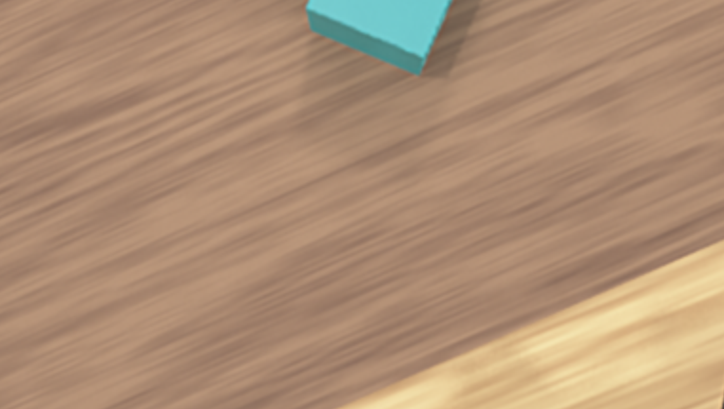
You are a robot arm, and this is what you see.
### Estimate depth: pixel (424, 225). In inches, please. Roughly is fine.
15 in

### Tell me how far it is between pixel (76, 208) and pixel (253, 160). In inches, please. Roughly is fine.
3 in

### I'm checking: pixel (76, 208) further than 6 in from the camera? Answer yes or no.
Yes

### Depth reading at pixel (6, 0)? In inches, please. Roughly is fine.
16 in

### Find the distance between pixel (253, 160) and the camera. In inches, please. Roughly is fine.
16 in

